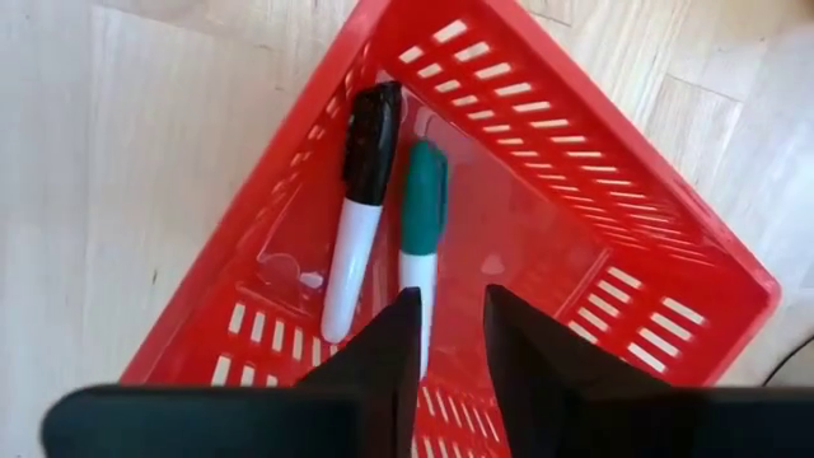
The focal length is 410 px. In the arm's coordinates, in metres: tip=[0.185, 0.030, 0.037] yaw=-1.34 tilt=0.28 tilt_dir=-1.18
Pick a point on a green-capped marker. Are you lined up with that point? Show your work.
Green-capped marker: at (419, 242)
Spot straight below the gripper: (413, 255)
Offset right in the picture ≈ 0.002 m
Offset up in the picture ≈ 0.005 m
Picture right, in the arm's axes = (cos(yaw), sin(yaw)) = (cos(-1.34), sin(-1.34)) = (0.229, -0.973)
Picture up, in the arm's axes = (-sin(yaw), cos(yaw)) = (0.973, 0.229)
Move = offset right · picture right + offset up · picture up = 0.002 · (0.229, -0.973) + 0.005 · (0.973, 0.229) = (0.005, -0.001) m
Target = tip + move = (0.185, 0.030) + (0.005, -0.001) = (0.190, 0.029) m
Length of the move = √(0.005² + (-0.001)²) = 0.005 m
Lined up (within 0.02 m)? 0.005 < 0.02, so yes
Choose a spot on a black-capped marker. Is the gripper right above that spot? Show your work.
Black-capped marker: at (359, 210)
Spot straight below the gripper: (413, 255)
Offset right in the picture ≈ -0.018 m
Offset up in the picture ≈ 0.018 m
Picture right, in the arm's axes = (cos(yaw), sin(yaw)) = (cos(-1.34), sin(-1.34)) = (0.229, -0.973)
Picture up, in the arm's axes = (-sin(yaw), cos(yaw)) = (0.973, 0.229)
Move = offset right · picture right + offset up · picture up = -0.018 · (0.229, -0.973) + 0.018 · (0.973, 0.229) = (0.013, 0.022) m
Target = tip + move = (0.185, 0.030) + (0.013, 0.022) = (0.198, 0.052) m
Length of the move = √(0.013² + 0.022²) = 0.026 m
Lined up (within 0.02 m)? 0.026 ≥ 0.02, so no
